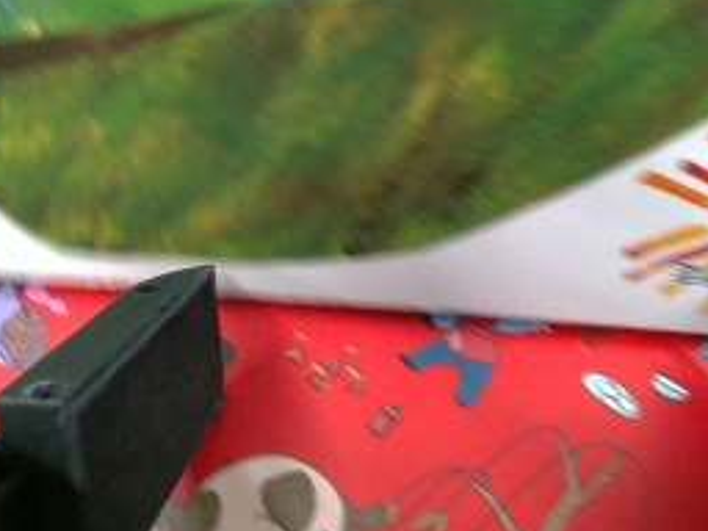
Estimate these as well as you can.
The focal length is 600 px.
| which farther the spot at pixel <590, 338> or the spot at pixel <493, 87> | The spot at pixel <590, 338>. |
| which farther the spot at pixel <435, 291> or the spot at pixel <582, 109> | The spot at pixel <435, 291>. |
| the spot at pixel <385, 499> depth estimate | 9.1 cm. |
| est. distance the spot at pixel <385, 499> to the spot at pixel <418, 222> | 4.2 cm. |
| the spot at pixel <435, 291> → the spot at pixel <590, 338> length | 2.9 cm. |
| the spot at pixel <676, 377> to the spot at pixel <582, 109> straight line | 5.2 cm. |
